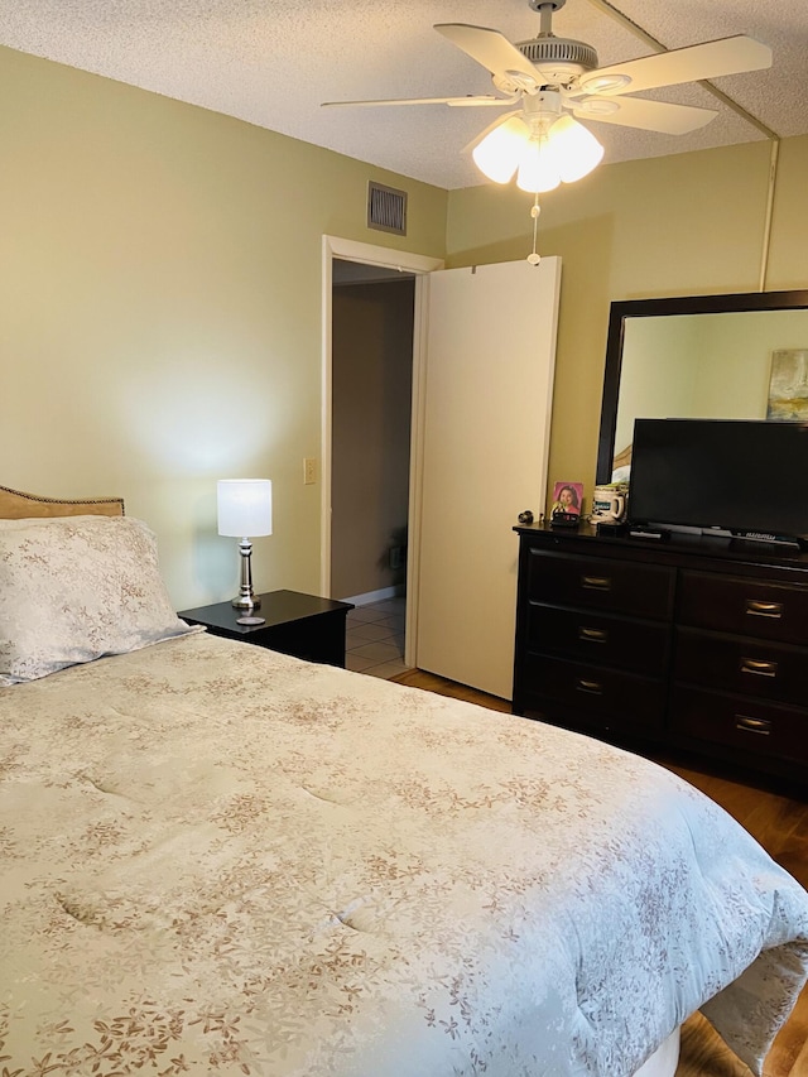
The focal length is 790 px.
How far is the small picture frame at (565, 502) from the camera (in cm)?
370.1
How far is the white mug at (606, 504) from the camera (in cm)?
355.9
